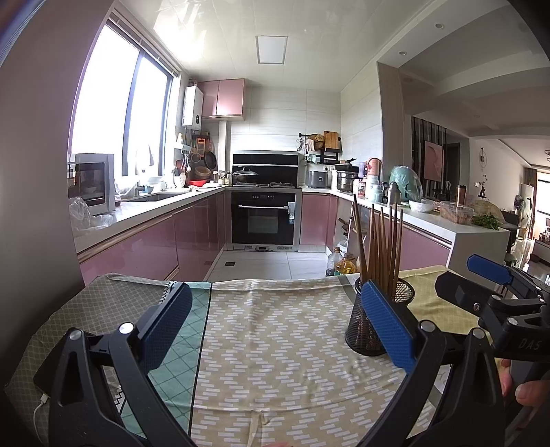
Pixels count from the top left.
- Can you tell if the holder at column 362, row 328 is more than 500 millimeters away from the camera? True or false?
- false
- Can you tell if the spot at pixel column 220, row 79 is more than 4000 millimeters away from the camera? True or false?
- false
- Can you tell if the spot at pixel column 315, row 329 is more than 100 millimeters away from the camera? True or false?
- true
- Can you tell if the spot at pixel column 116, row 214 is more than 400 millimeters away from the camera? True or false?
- true
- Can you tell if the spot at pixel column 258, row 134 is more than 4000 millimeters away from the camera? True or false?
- false
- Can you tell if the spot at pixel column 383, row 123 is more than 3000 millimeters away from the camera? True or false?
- false
